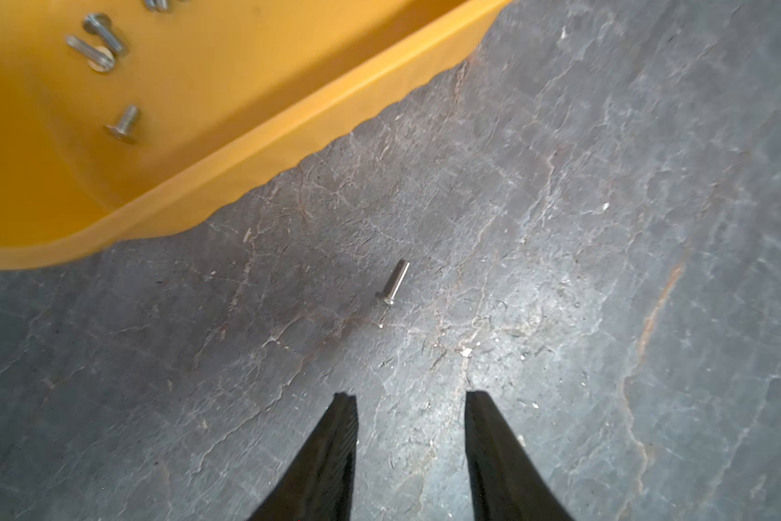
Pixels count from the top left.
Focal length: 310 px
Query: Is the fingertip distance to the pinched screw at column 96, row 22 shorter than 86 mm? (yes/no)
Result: No
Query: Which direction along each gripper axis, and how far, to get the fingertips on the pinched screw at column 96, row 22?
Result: 142 mm to the left; 108 mm up; 105 mm forward
